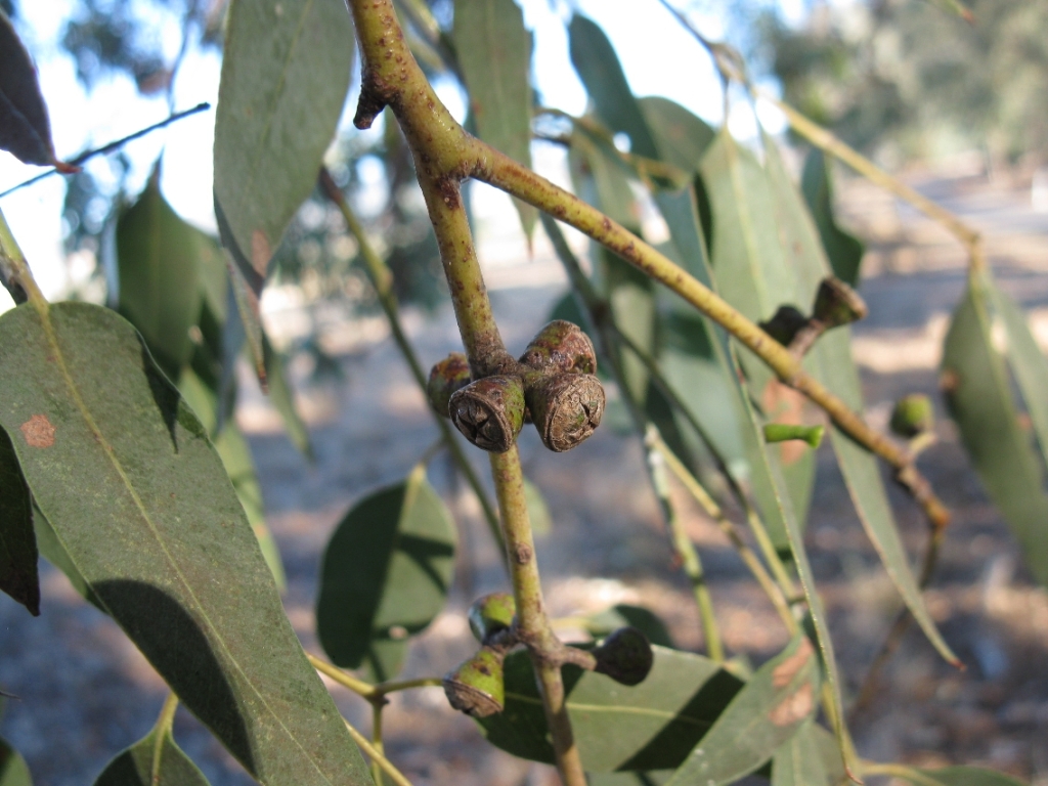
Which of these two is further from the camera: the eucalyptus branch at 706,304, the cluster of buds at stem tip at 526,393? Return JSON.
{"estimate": "eucalyptus branch"}
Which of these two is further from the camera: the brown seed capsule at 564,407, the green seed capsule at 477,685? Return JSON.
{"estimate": "green seed capsule"}
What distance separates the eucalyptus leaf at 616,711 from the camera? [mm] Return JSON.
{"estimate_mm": 189}
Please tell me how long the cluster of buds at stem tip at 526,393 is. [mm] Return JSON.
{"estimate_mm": 19}
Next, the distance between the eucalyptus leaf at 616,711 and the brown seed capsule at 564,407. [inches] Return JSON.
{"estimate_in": 3.0}
